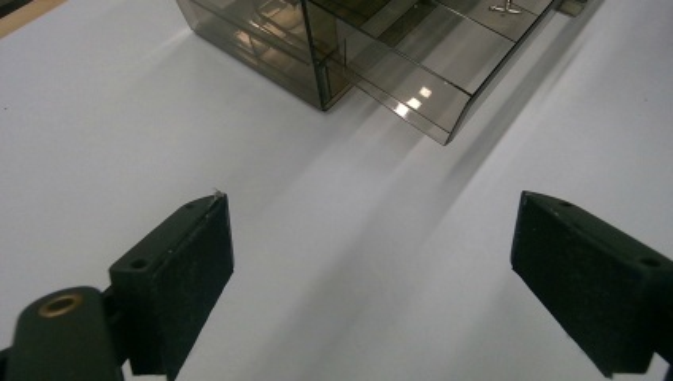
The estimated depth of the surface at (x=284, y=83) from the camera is 8 inches.
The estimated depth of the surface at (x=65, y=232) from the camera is 7 inches.
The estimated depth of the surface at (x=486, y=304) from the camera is 6 inches.
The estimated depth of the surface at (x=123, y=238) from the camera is 7 inches.
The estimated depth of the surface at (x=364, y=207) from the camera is 7 inches.
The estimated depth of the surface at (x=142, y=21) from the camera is 11 inches.
